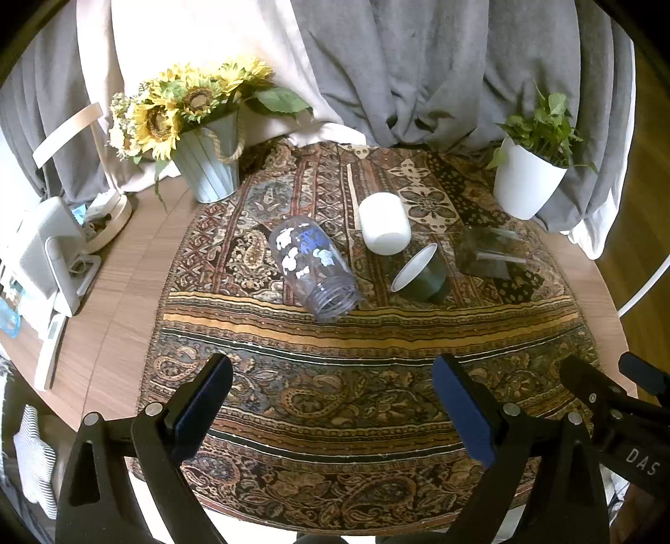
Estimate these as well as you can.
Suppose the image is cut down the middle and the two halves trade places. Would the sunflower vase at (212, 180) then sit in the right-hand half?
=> yes
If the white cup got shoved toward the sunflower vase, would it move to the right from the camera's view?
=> no
